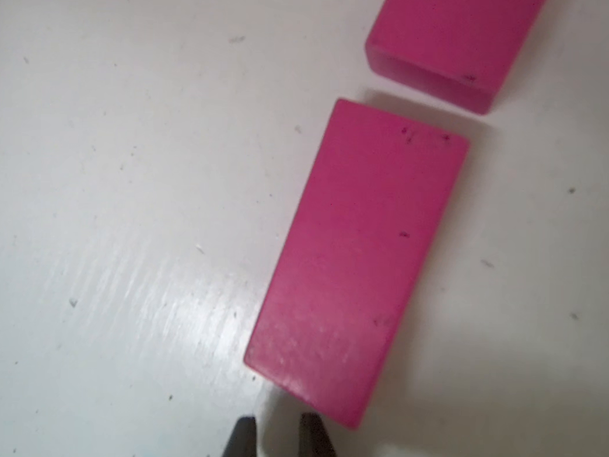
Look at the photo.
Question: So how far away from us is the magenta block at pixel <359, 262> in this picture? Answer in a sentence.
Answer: Relative to the camera, the magenta block at pixel <359, 262> sits at a depth of 86 mm.

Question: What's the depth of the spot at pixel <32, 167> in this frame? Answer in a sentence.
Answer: The depth of the spot at pixel <32, 167> is 127 mm.

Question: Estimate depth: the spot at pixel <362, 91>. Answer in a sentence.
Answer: Seen from the camera, the spot at pixel <362, 91> lies at a depth of 100 mm.

